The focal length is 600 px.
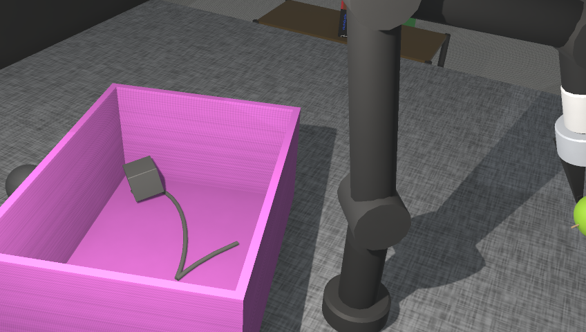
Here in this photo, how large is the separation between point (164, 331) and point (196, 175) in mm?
406

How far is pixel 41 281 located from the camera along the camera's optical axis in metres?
0.620

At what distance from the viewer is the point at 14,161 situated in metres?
1.045

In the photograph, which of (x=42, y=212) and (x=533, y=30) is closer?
(x=533, y=30)

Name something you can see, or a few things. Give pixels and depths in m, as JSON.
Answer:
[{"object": "cube", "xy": [143, 178], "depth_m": 0.938}]

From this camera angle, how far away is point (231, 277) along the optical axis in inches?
33.21

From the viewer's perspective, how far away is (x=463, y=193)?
105.0 cm

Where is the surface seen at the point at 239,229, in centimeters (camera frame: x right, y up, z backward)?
(-8.3, -9.9, -92.8)

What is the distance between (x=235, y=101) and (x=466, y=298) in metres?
0.443

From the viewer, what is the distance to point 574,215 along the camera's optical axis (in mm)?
802

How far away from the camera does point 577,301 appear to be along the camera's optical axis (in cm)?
85.1

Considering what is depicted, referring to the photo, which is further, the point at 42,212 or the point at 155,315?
the point at 42,212

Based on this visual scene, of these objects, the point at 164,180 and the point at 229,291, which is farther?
the point at 164,180

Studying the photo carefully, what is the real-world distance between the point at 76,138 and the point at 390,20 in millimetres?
490

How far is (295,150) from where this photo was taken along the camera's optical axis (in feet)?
3.037

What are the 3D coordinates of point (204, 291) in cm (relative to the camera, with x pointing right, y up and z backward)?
(-8.8, -12.4, -59.5)

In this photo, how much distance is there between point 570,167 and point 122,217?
25.66 inches

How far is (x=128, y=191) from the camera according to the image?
98.9 centimetres
